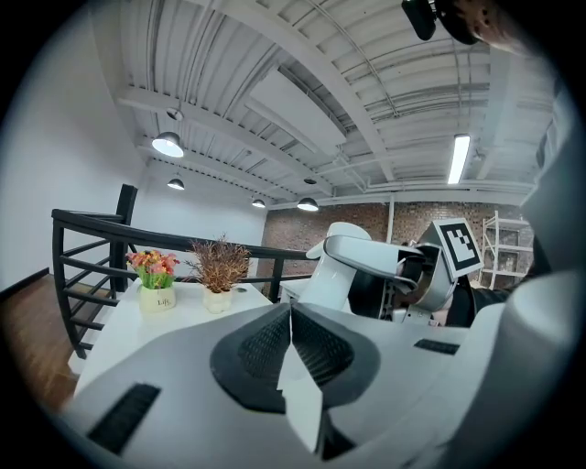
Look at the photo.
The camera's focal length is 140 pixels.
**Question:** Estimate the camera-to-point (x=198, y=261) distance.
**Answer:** About 420 mm.

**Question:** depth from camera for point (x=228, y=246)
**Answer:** About 452 mm.

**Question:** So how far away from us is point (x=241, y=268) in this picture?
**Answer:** About 471 mm.

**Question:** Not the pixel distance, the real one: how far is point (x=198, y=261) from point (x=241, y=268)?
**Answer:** About 155 mm.

